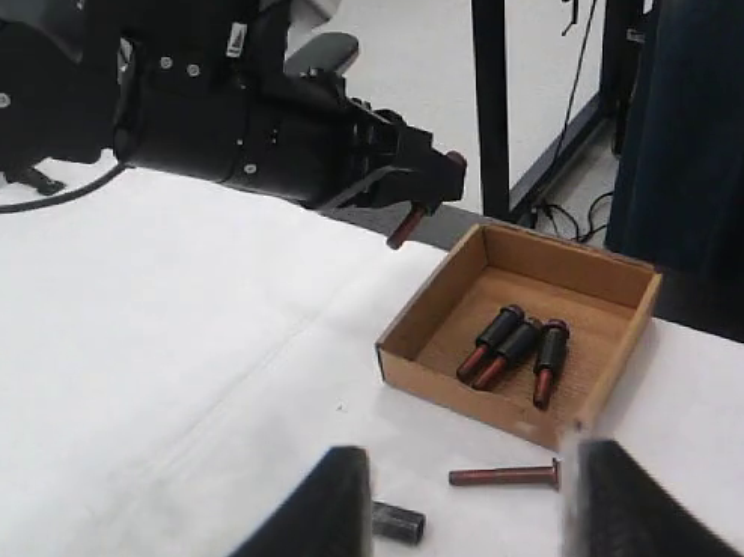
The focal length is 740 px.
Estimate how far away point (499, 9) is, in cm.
139.7
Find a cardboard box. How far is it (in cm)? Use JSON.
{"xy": [500, 265], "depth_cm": 60.9}
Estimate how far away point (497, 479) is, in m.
0.46
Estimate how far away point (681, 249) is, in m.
1.19
